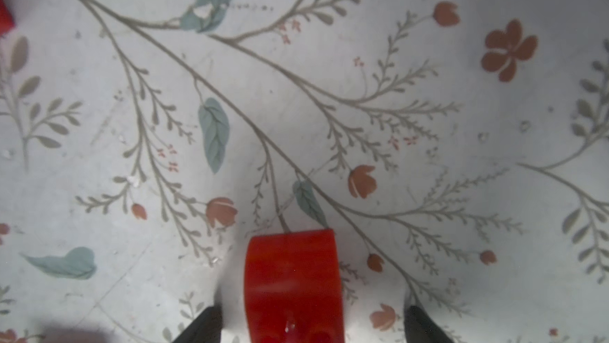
A person stands in front of the camera, facing it. Which of their hands, right or left, is nearer to the floral table cover located at (423, 116)?
Answer: left
If a hook dragged the floral table cover located at (423, 116) horizontally until it lined up with the picture's centre, would it move right or left?
Answer: left
